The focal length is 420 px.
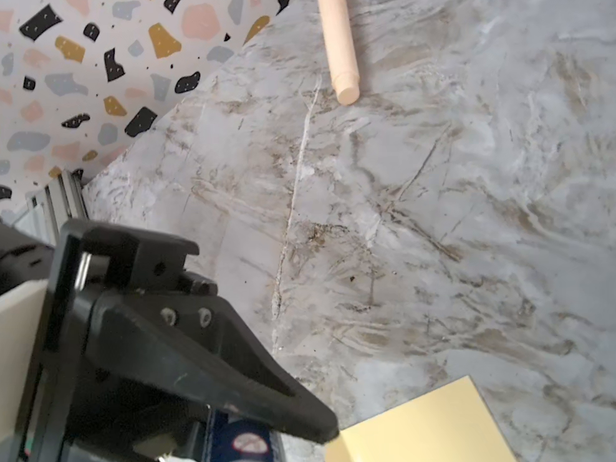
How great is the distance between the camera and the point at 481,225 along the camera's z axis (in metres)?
0.395

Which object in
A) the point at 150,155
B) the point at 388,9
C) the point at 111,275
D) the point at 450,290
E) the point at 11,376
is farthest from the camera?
the point at 150,155

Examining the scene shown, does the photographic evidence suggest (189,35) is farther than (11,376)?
Yes

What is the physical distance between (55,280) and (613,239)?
0.388 metres

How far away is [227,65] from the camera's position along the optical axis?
0.620 metres

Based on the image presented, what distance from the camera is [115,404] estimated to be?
14.2 centimetres

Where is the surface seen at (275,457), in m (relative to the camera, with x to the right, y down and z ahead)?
(-0.009, 0.055, 0.106)

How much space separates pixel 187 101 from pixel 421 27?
326mm

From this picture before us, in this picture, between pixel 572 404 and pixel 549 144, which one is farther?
pixel 549 144

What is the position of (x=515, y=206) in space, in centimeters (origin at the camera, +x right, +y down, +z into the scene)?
(17.4, -1.9, 39.3)

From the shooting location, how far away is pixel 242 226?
482 millimetres

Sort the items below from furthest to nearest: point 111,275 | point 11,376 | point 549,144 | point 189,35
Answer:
point 189,35 > point 549,144 > point 111,275 > point 11,376

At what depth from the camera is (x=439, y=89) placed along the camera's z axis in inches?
18.68

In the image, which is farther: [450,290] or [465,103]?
[465,103]

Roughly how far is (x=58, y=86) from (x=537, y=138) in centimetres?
60.6

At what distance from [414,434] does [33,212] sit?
0.635 m

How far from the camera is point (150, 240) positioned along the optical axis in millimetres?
153

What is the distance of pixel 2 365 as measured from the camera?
117 mm

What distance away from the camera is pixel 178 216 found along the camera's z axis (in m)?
0.524

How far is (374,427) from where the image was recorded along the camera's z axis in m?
0.345

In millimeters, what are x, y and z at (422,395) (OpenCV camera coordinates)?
(88, 124, 347)

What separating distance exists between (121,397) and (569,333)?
0.323 m

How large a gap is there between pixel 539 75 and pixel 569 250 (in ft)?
0.562
